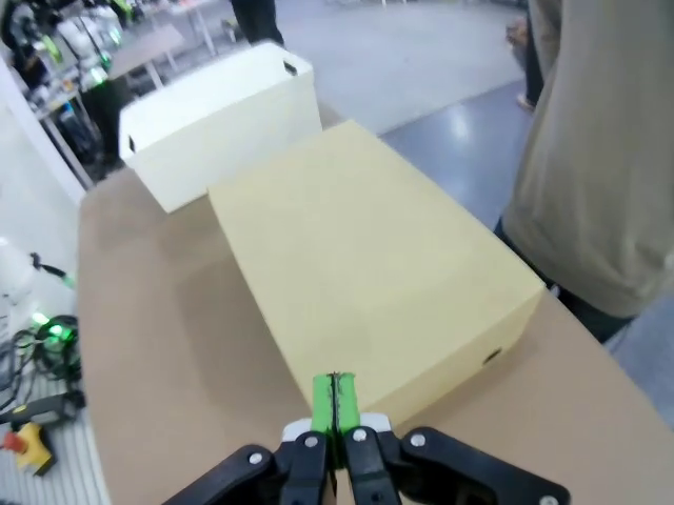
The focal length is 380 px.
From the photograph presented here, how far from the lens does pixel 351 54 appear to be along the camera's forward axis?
3118 millimetres

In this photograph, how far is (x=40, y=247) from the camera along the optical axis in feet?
4.97

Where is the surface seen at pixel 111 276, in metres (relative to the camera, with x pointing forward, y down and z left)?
(0.582, 0.024, 0.387)

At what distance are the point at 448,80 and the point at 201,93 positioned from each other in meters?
2.35

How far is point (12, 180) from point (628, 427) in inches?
82.92

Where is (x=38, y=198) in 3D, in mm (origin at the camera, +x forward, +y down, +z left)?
(1408, -302, 1406)

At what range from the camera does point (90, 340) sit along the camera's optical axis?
1.662 feet

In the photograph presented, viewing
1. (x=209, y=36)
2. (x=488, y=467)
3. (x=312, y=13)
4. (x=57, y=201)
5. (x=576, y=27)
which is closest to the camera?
(x=488, y=467)

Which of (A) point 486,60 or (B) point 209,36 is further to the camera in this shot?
(B) point 209,36

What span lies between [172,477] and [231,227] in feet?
0.97

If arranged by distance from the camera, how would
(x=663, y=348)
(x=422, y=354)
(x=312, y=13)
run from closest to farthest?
(x=422, y=354) < (x=663, y=348) < (x=312, y=13)

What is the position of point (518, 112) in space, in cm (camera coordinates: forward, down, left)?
(220.4, -98.9, -119.7)

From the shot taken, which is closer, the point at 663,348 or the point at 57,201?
the point at 663,348

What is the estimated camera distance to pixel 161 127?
729mm

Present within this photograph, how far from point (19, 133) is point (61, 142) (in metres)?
1.53

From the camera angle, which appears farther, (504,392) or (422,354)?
(504,392)

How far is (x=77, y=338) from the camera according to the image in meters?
0.67

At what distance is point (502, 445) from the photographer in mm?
326

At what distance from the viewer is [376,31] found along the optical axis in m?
3.44

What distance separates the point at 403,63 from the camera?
9.303 feet

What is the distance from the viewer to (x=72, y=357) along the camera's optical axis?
63.7cm

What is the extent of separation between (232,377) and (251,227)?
0.586ft

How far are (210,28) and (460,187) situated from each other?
3.63 m
